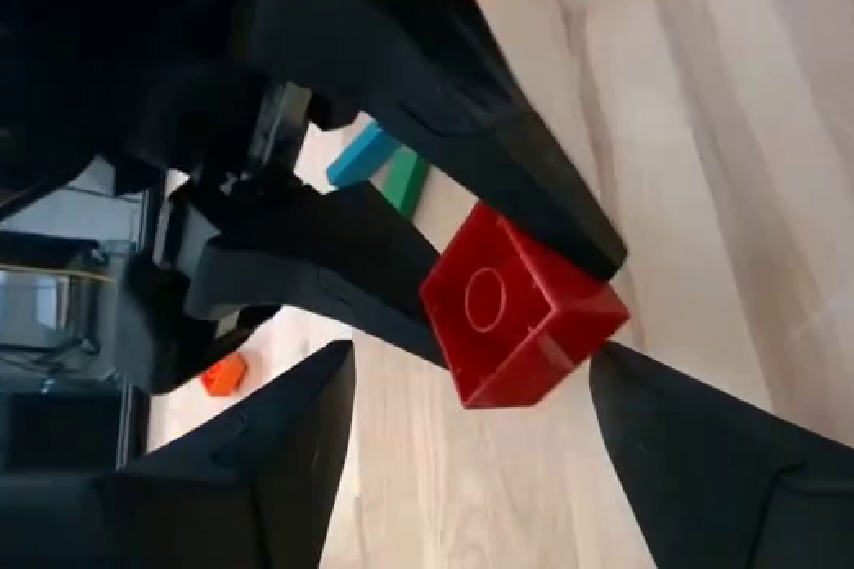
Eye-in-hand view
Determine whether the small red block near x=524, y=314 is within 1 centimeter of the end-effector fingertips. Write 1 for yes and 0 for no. 0
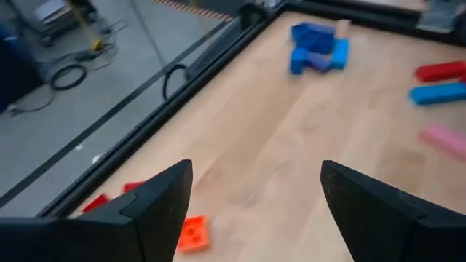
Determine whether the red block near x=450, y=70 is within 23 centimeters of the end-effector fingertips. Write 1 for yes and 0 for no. 0
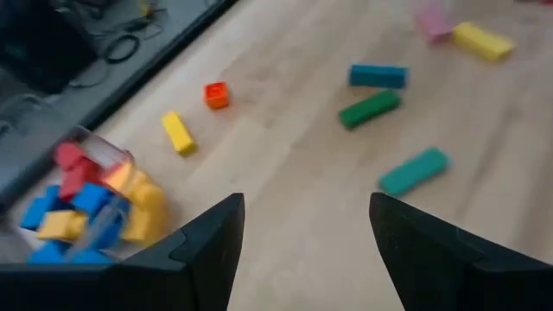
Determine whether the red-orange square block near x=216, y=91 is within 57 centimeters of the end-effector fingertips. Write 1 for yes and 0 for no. 1
